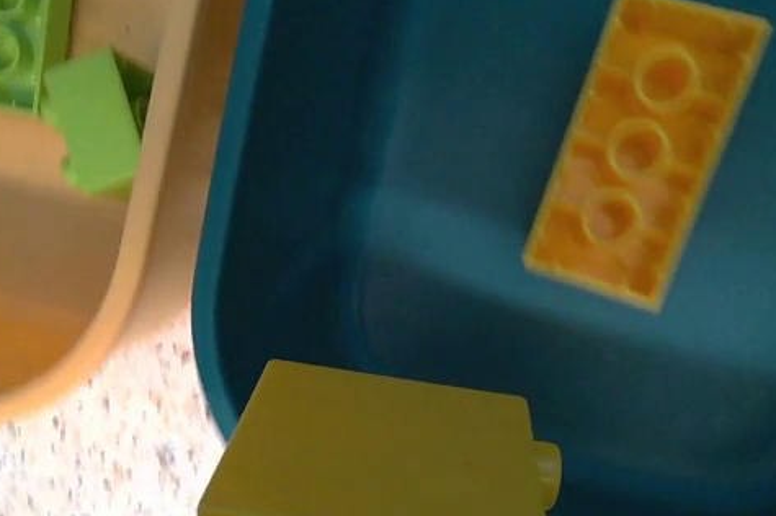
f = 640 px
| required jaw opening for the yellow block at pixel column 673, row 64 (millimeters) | 32 |
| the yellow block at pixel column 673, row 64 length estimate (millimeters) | 64 |
